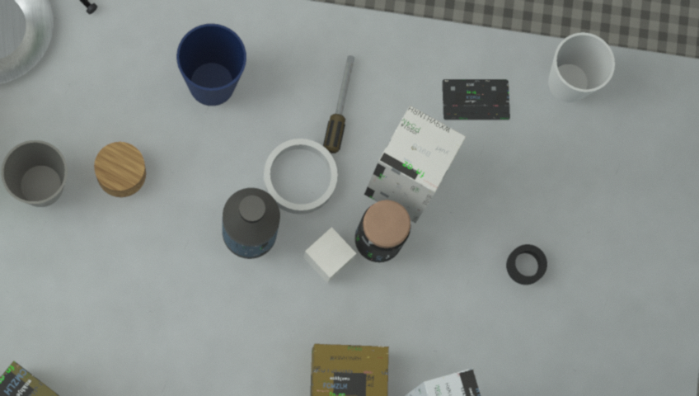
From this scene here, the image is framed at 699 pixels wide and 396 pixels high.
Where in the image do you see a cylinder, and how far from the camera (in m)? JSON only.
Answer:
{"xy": [119, 169], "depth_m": 1.907}

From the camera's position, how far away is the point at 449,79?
200.7 centimetres

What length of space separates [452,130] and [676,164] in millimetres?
367

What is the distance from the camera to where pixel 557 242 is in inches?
77.73

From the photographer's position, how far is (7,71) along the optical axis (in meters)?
1.950

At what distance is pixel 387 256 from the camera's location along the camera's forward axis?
1.902 m

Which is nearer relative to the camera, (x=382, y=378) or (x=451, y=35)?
(x=382, y=378)

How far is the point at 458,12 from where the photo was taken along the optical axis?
2.763m

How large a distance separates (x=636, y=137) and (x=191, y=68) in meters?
0.574

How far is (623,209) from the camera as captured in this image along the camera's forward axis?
1990 millimetres

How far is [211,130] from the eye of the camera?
1.968 meters

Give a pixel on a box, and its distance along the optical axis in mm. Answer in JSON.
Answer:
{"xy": [415, 162], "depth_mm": 1790}

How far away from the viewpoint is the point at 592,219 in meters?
1.984

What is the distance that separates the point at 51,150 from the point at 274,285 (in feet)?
1.038

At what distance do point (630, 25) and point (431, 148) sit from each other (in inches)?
43.23

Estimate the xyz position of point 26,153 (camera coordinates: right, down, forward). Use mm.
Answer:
(-390, -53, 1894)

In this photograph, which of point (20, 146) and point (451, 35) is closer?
point (20, 146)

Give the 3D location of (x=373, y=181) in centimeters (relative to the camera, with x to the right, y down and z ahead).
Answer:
(2.9, -1.9, 188.5)
